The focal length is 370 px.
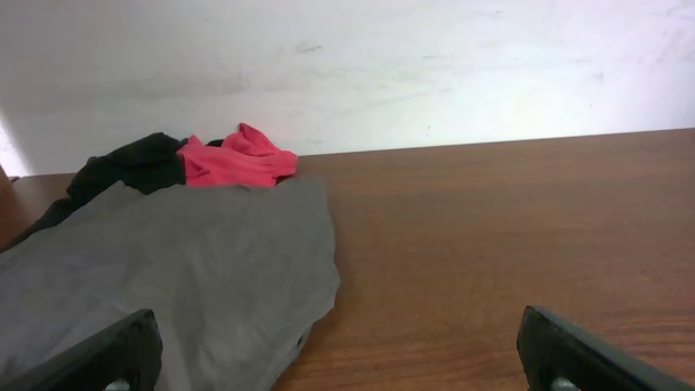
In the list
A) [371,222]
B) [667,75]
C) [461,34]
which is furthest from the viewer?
[667,75]

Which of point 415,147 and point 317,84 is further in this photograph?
point 415,147

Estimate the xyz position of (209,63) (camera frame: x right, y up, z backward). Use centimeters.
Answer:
(-20.9, 20.0, -55.4)

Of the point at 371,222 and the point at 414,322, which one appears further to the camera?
the point at 371,222

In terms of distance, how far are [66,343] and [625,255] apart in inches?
18.76

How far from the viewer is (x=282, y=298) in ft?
0.991

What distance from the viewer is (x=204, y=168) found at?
53.7 cm

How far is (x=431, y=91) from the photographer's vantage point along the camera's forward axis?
1.925ft

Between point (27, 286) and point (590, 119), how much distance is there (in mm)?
762

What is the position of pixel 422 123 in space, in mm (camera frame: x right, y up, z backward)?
(123, 118, -612)

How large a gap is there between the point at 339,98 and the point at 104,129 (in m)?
0.389

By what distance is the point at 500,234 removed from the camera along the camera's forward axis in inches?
16.08

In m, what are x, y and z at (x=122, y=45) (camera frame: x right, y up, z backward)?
(-0.331, 0.222, -0.536)

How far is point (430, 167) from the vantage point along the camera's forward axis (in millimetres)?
561

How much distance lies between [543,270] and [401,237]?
14.4 cm

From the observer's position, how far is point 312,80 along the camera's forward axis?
57.1 centimetres

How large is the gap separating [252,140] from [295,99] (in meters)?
0.093

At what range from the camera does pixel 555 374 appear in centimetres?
8.1

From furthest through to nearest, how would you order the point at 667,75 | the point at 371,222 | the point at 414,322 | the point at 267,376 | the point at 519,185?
the point at 667,75, the point at 519,185, the point at 371,222, the point at 414,322, the point at 267,376

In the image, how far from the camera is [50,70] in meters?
0.549

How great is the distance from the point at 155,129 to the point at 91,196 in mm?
163

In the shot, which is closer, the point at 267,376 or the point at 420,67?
the point at 267,376

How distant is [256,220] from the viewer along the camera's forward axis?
0.392 metres
